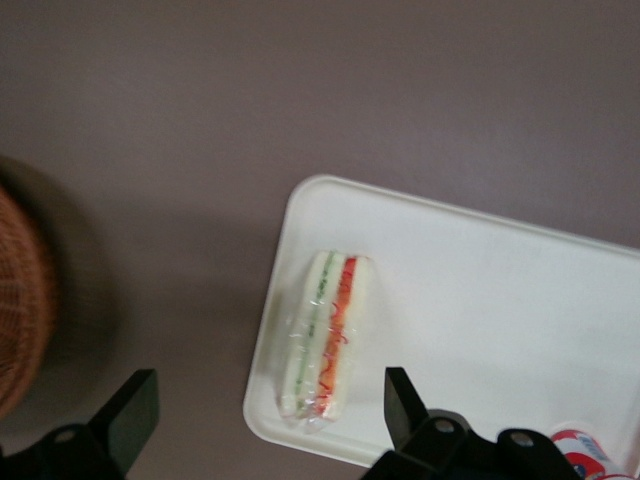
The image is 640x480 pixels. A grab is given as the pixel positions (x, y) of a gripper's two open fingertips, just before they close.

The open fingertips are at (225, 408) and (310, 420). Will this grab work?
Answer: No

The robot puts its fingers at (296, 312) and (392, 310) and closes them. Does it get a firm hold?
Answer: No

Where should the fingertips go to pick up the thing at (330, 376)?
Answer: [[270, 360], [370, 362]]

